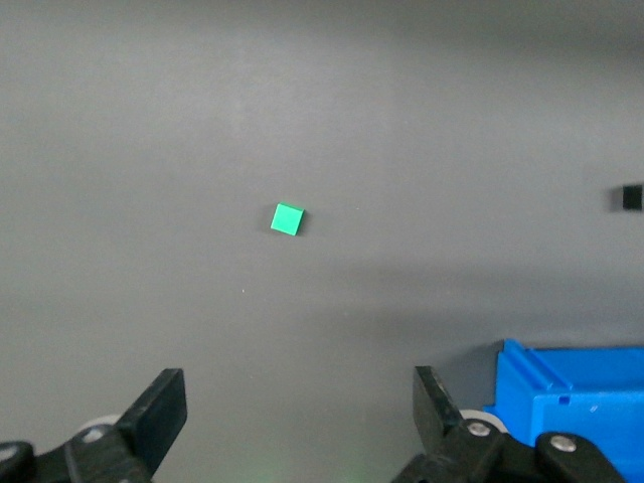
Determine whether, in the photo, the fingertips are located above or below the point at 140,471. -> In the photo, the fingertips are above the point at 140,471.
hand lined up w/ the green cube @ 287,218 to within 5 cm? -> No.
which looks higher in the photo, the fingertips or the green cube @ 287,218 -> The green cube @ 287,218 is higher in the photo.
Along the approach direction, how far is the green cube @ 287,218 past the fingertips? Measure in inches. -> The axial distance from the jaws to the green cube @ 287,218 is 15.0 in.
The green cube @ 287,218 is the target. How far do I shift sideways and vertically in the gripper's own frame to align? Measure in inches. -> The alignment correction needed for the green cube @ 287,218 in the tool frame is 1.7 in left and 2.6 in up.
